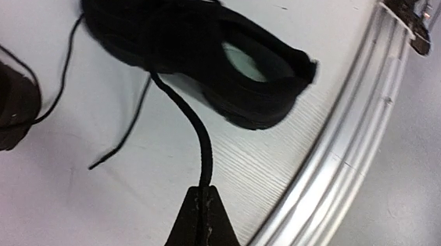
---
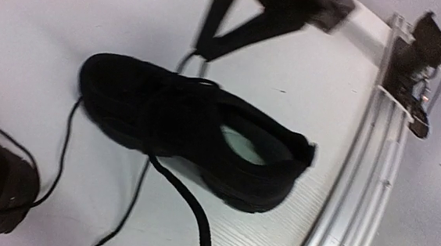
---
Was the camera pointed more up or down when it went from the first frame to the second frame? Up.
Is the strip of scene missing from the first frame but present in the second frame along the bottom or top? Top.
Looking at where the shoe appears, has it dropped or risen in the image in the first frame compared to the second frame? Risen.
